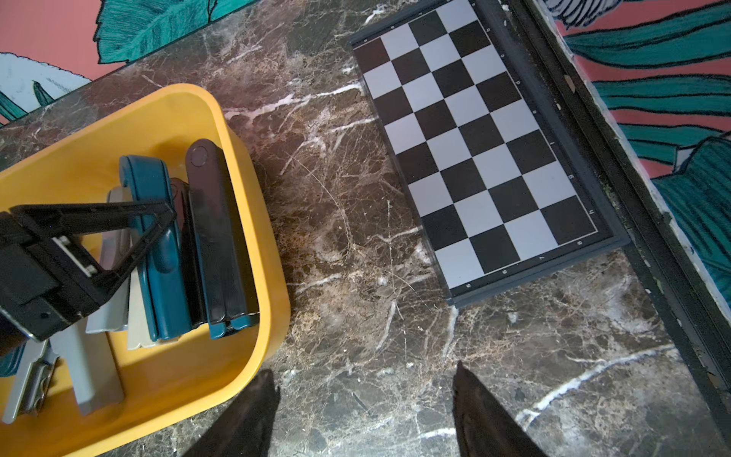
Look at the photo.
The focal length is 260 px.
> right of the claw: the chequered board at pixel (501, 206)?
Yes
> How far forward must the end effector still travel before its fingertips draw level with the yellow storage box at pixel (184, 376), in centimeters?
Roughly 10.1 cm
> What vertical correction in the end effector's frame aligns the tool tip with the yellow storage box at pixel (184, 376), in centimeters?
Down 13.7 cm
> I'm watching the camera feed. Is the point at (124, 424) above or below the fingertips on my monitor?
Below
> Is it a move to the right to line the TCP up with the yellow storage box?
No
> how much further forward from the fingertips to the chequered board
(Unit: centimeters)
Roughly 12.3 cm
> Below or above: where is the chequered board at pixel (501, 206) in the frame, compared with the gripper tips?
Above
